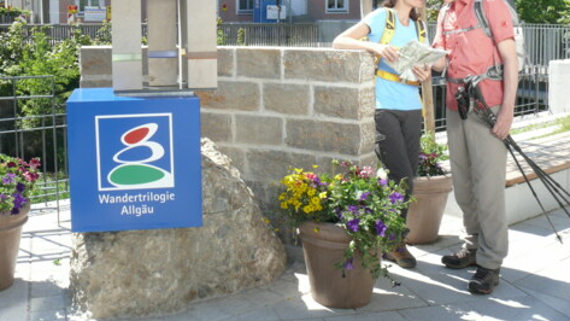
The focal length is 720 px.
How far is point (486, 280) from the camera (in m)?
3.721
